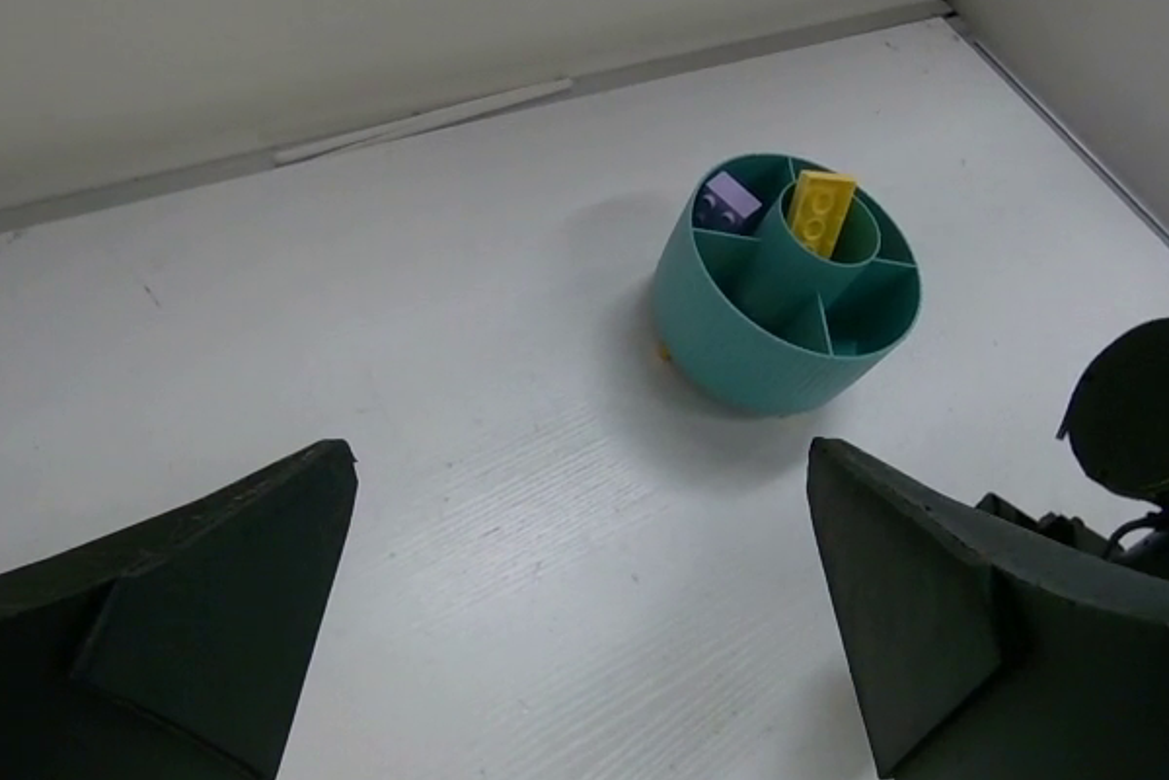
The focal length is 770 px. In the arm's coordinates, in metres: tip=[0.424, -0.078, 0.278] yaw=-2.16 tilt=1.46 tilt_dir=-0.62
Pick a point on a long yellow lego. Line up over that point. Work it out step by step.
Long yellow lego: pixel (823, 194)
Where the gripper would land: (453, 693)
Error right in the image ~ 0.168 m
Error up in the image ~ 0.243 m
Image right, in the arm's axes = (cos(yaw), sin(yaw)) = (cos(-2.16), sin(-2.16)) = (-0.556, -0.831)
Image up, in the arm's axes = (-sin(yaw), cos(yaw)) = (0.831, -0.556)
Move = error right * image right + error up * image up = 0.168 * (-0.556, -0.831) + 0.243 * (0.831, -0.556) = (0.109, -0.275) m
New position = tip + move = (0.424, -0.078) + (0.109, -0.275) = (0.533, -0.353) m
Distance to move = sqrt(0.109**2 + (-0.275)**2) = 0.296 m
Lined up before moving (within 0.02 m)? 0.296 >= 0.02, so no
